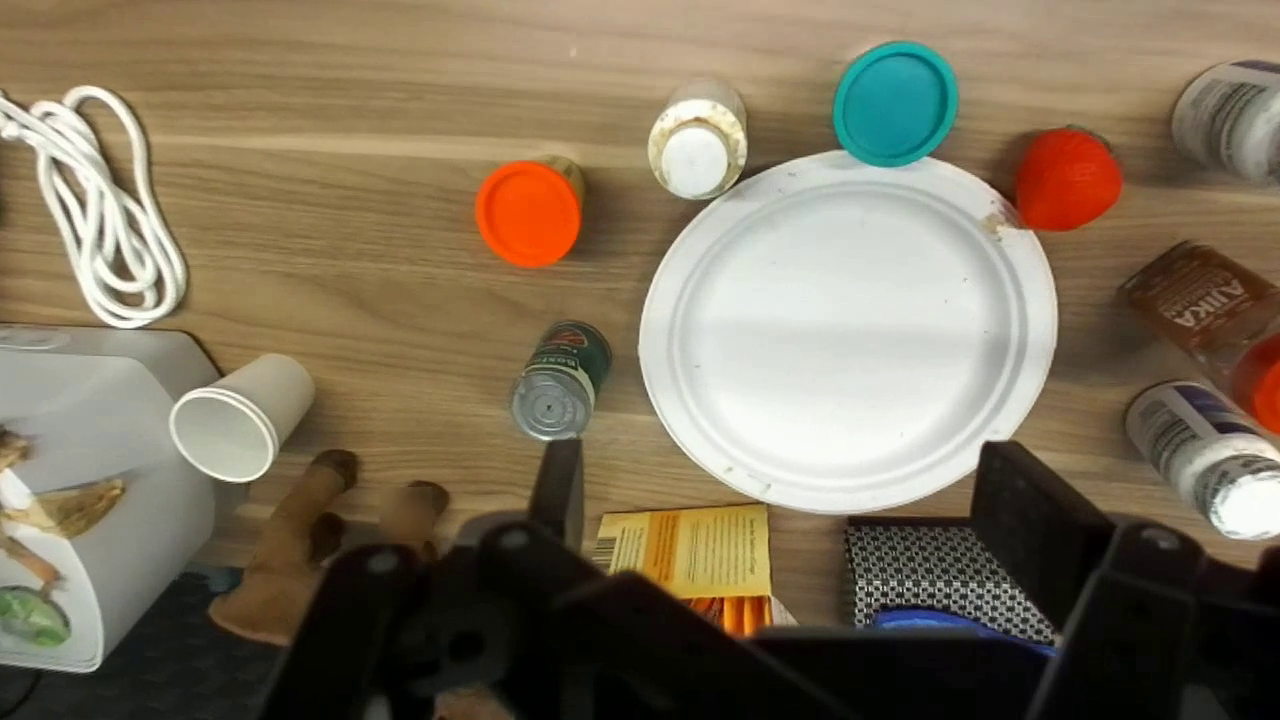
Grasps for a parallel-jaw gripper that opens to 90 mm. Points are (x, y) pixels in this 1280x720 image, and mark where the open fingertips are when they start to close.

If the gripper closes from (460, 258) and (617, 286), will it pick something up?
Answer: No

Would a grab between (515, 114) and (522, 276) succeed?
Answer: Yes

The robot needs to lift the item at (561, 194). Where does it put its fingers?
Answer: [[491, 146], [592, 251]]

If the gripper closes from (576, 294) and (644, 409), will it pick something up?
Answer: No

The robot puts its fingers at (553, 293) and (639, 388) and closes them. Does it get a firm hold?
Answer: No

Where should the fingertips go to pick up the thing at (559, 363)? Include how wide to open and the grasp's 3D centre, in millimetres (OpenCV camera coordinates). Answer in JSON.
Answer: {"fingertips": [[511, 351], [614, 403]], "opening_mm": 64, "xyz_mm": [-44, 7, 407]}

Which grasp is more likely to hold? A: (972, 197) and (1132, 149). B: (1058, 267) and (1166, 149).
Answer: A

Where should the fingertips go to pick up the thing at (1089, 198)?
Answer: [[1000, 232], [1102, 108]]

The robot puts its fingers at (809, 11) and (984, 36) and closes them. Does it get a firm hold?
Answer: No

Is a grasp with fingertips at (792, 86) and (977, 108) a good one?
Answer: Yes

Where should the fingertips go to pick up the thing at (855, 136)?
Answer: [[829, 163], [943, 29]]

